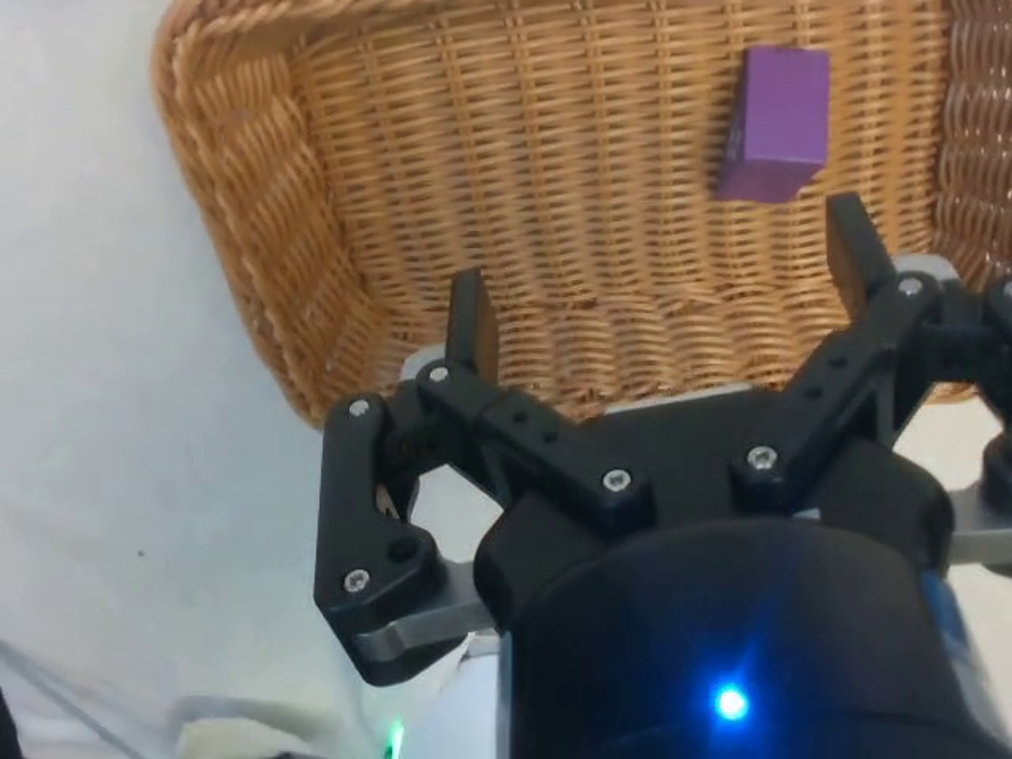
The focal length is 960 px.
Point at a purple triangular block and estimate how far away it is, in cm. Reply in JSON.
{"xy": [775, 122], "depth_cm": 34.1}
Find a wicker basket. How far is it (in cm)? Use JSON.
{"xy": [411, 236], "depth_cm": 40.0}
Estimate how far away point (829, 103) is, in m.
0.36
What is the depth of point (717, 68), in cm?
35.5
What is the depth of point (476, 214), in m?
0.39
